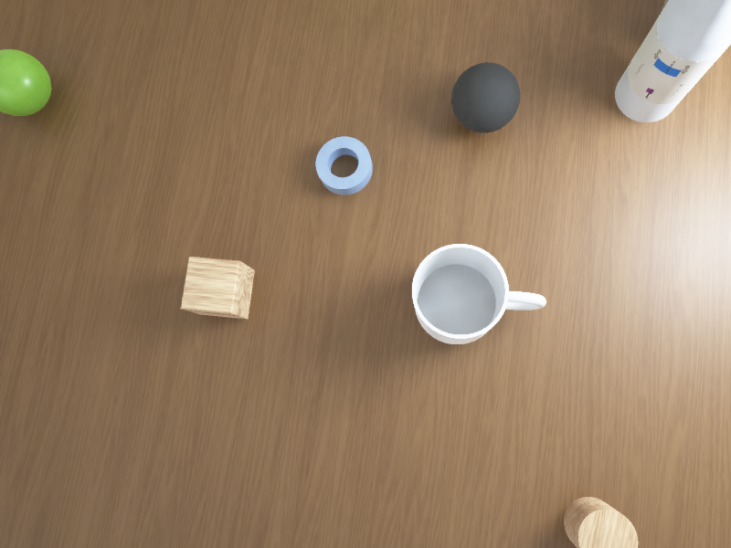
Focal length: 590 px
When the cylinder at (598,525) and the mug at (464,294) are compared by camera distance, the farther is the mug.
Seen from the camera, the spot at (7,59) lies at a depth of 0.615 metres.
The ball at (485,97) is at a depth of 0.547 metres.
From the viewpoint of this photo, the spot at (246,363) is 0.591 metres away.
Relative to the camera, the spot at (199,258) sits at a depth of 0.563 metres.
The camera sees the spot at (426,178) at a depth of 0.605 metres.
